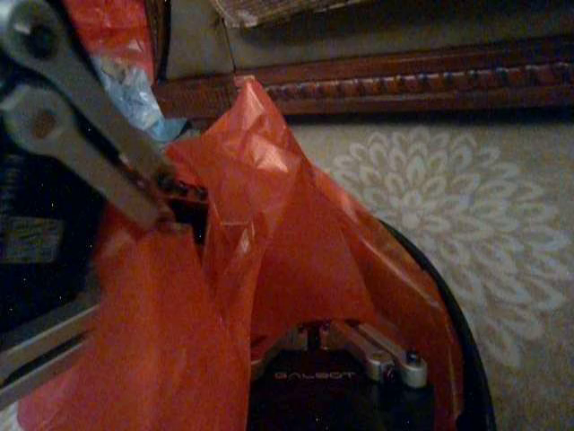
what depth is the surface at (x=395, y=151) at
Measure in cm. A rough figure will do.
roughly 65 centimeters
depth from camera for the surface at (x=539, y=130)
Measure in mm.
roughly 571 millimeters
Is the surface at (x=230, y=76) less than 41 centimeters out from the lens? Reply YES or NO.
NO
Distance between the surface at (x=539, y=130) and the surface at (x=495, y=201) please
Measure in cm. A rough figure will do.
roughly 18 centimeters
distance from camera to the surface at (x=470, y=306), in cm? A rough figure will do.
roughly 43 centimeters
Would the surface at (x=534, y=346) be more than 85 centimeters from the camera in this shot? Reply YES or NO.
NO
